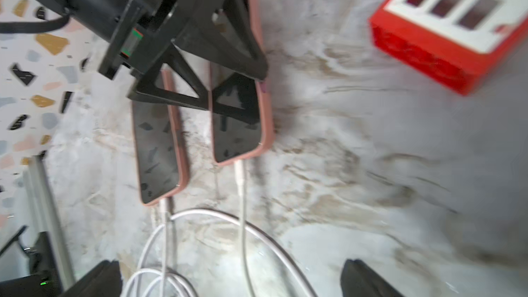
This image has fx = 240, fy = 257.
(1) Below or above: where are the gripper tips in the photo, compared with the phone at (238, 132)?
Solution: In the photo, the gripper tips are below the phone at (238, 132).
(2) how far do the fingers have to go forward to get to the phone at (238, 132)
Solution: Roughly 12 centimeters ahead of the tips.
